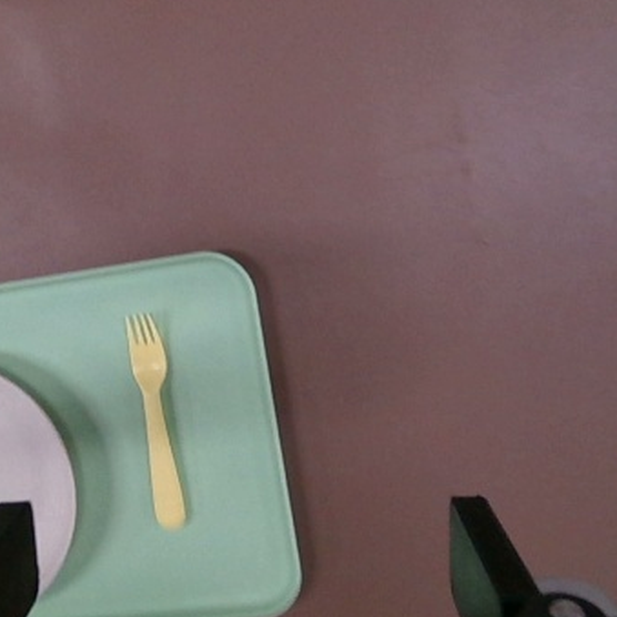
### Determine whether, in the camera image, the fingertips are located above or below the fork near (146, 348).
below

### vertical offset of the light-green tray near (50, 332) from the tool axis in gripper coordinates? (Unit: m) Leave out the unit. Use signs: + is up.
-0.041

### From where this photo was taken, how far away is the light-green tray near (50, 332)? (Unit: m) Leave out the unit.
0.520

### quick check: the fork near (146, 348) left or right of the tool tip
left

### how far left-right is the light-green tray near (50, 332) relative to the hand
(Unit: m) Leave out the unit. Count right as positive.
-0.163

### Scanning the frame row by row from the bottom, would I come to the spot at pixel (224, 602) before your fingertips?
yes

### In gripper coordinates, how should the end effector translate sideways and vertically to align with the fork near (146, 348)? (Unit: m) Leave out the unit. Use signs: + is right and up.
(-0.090, -0.050)

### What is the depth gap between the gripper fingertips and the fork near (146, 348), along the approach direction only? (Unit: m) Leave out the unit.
0.345

